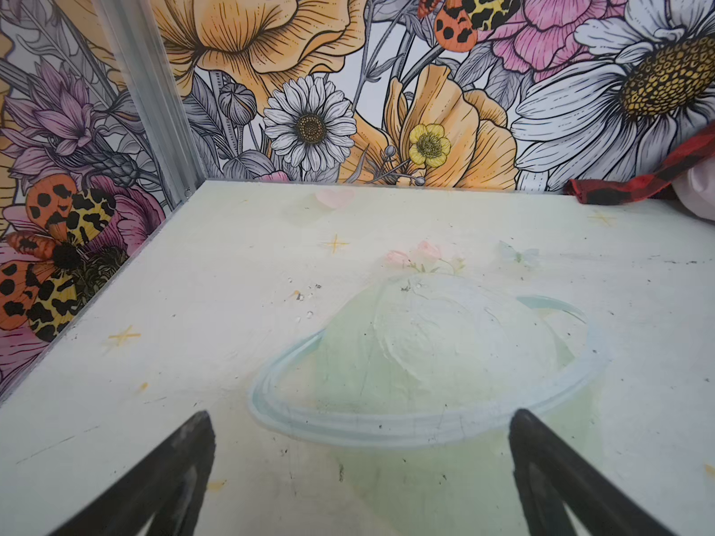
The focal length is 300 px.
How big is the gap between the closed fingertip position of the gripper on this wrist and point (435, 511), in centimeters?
10.9

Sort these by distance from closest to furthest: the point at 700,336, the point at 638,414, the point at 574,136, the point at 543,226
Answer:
the point at 638,414 < the point at 700,336 < the point at 543,226 < the point at 574,136

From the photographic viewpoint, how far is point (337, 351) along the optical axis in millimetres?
235

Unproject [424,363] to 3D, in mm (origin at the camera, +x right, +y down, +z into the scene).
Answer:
(51, 67, 227)

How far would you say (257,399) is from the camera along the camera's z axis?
8.23 inches

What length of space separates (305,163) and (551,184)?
14.54 inches

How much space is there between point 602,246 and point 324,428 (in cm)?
33.7

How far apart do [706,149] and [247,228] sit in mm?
535

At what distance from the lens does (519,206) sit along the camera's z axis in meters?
0.383

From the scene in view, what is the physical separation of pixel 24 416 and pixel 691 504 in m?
0.401

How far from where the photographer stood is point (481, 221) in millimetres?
360

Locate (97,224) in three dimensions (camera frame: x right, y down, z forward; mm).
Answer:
(-285, -46, 335)

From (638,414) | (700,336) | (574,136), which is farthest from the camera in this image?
(574,136)

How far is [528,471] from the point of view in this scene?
82 millimetres

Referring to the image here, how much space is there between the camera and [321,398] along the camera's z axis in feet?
0.687

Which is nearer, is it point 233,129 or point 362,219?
point 362,219

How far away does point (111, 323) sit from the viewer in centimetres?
25.5

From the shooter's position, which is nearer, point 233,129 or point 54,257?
point 54,257

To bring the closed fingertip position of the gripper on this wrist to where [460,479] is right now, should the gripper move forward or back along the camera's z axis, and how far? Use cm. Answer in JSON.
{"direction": "forward", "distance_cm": 7.9}

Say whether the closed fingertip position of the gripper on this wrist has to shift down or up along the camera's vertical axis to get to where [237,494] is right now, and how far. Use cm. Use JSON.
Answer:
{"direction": "down", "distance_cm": 6.9}

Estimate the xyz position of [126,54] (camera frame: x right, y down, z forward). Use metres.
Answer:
(-0.268, -0.232, 0.347)

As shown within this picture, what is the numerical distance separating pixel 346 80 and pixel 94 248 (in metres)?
0.344

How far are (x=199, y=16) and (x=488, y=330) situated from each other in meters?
0.450

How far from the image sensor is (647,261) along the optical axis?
11.95 inches

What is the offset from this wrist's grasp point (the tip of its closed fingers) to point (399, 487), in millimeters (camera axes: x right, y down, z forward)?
(23, 68, 77)

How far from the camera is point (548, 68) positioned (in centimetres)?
35.1

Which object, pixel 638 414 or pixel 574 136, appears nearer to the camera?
pixel 638 414
